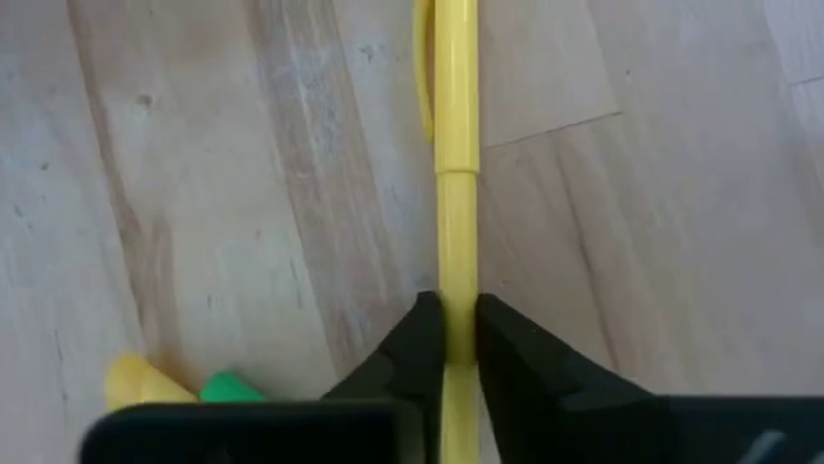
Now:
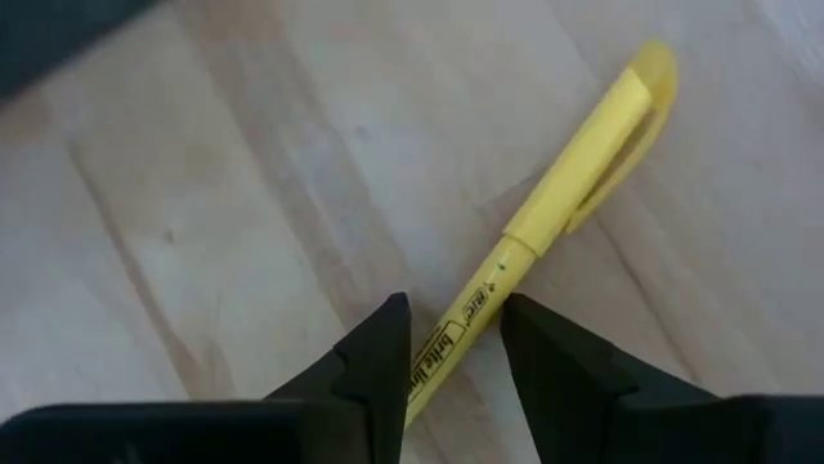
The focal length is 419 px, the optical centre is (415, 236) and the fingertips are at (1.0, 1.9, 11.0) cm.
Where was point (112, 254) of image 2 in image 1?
[84, 102]
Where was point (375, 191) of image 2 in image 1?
[363, 110]
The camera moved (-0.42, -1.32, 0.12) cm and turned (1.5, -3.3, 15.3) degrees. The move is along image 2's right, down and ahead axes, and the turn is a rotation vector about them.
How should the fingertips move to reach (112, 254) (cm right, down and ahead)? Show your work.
Same point in image 1: (84, 102)
Lens distortion: small
With the camera's turn undone = (84, 102) rotated by (-1.5, 3.3, -15.3) degrees = (102, 204)
Parallax in y = 204 - 254 = -50 px
Pixels from centre = 204 - 236 = -32 px
Depth = (focal length * move down - pixels from centre * move ahead) / parallax = (419 * (-1.32) - (-32) * 0.12) / (-50) = (-553.08 - (-3.84)) / (-50) = -549.24 / (-50) = 11.0 cm
Right of the camera = (x - centre x) * depth / focal length = (112 - 415) * 11.0 / 419 = -8.0 cm
Down from the camera = (y - centre y) * depth / focal length = (254 - 236) * 11.0 / 419 = 0.5 cm
From the fingertips = (right, down, depth) - fingertips = (-8.0, 0.5, 11.0) - (1.0, 1.9, 11.0) = (-9.0, -1.4, 0.0) cm
Between the fingers? no
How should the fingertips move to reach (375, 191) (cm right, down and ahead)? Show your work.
Same point in image 1: (363, 110)
Lens distortion: small
With the camera's turn undone = (363, 110) rotated by (-1.5, 3.3, -15.3) degrees = (358, 137)
Parallax in y = 137 - 191 = -54 px
Pixels from centre = 137 - 236 = -99 px
Depth = (focal length * move down - pixels from centre * move ahead) / parallax = (419 * (-1.32) - (-99) * 0.12) / (-54) = (-553.08 - (-11.88)) / (-54) = -541.2 / (-54) = 10.0 cm
Right of the camera = (x - centre x) * depth / focal length = (375 - 415) * 10.0 / 419 = -1.0 cm
Down from the camera = (y - centre y) * depth / focal length = (191 - 236) * 10.0 / 419 = -1.1 cm
From the fingertips = (right, down, depth) - fingertips = (-1.0, -1.1, 10.0) - (1.0, 1.9, 11.0) = (-2.0, -3.0, -1.0) cm
Between the fingers? no
